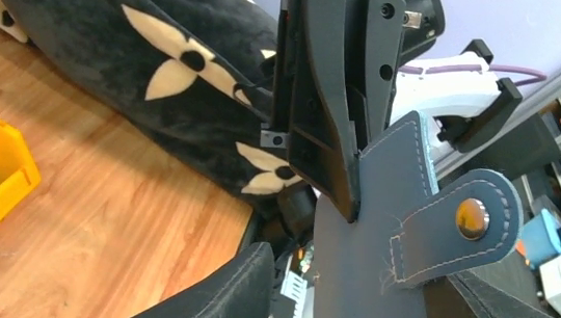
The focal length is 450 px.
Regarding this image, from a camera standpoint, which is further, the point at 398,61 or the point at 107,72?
the point at 107,72

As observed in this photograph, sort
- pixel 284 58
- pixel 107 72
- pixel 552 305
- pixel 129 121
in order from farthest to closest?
pixel 552 305
pixel 129 121
pixel 107 72
pixel 284 58

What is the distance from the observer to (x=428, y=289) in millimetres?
127

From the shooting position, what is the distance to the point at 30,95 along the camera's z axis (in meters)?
0.64

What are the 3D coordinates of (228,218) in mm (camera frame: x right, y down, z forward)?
(-79, 95, 720)

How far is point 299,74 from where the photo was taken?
9.47 inches

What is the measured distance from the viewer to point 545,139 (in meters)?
2.48

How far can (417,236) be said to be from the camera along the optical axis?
0.13m

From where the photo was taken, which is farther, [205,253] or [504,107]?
[205,253]

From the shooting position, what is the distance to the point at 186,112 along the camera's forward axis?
0.63 m

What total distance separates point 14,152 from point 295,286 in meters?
0.42

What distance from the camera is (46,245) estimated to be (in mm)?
535

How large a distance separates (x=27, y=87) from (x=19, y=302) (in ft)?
0.97

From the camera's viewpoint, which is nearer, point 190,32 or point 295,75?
point 295,75

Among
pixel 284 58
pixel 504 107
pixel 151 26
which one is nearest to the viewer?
pixel 284 58

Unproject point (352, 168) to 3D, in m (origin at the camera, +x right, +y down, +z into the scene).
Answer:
(0.033, 0.005, 0.201)

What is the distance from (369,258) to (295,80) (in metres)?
0.11

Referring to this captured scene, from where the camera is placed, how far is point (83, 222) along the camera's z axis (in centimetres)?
57.7

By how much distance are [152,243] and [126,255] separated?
0.04 meters

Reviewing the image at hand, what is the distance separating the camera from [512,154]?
2.45 meters

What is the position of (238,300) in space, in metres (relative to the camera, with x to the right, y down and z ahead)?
(-0.010, 0.034, 0.109)

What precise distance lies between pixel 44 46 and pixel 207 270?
1.142 ft

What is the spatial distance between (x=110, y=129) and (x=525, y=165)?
2.40 metres
